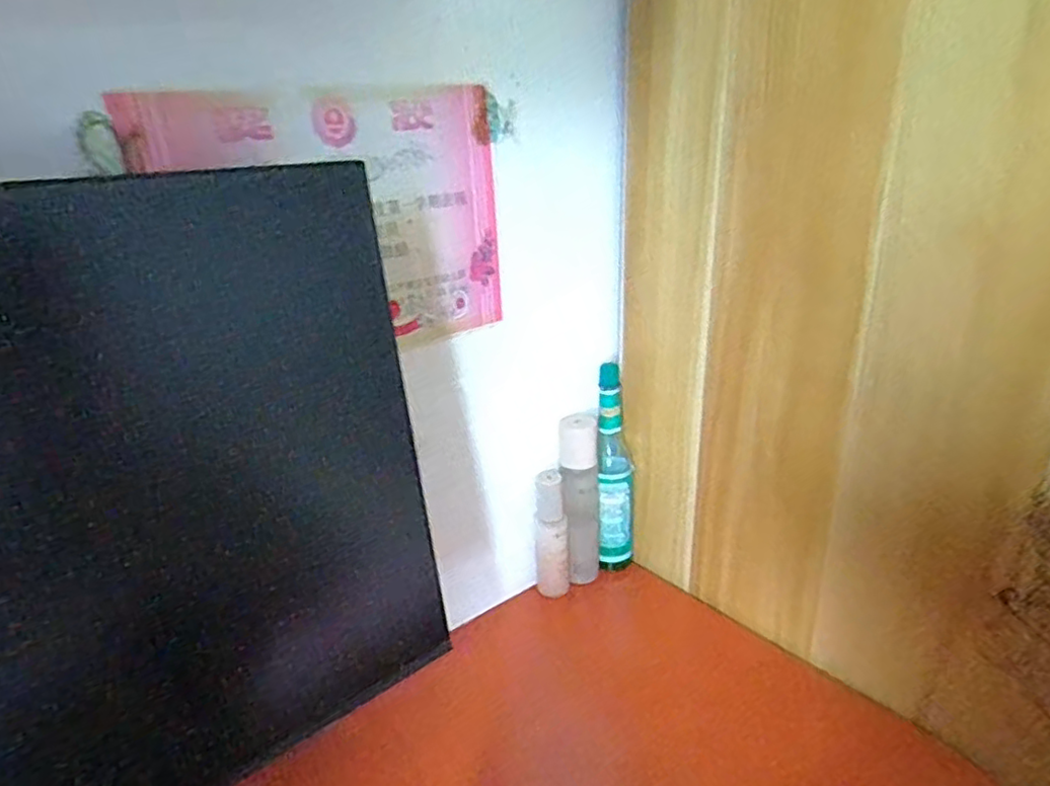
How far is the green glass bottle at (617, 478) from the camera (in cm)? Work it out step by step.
Edges: (616, 362), (615, 570)
Real size ≈ 23.7 cm
Size in pixels = √((616 − 615)² + (570 − 362)²) = 208 px
Focal length ≈ 660 px
Depth = focal length × real size ÷ size in pixels = 660 × 23.7 ÷ 208 = 75.2 cm
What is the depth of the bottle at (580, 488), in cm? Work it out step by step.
Edges: (577, 413), (580, 585)
Real size ≈ 18.9 cm
Size in pixels = √((580 − 577)² + (585 − 413)²) = 172 px
Depth = focal length × real size ÷ size in pixels = 660 × 18.9 ÷ 172 = 72.5 cm
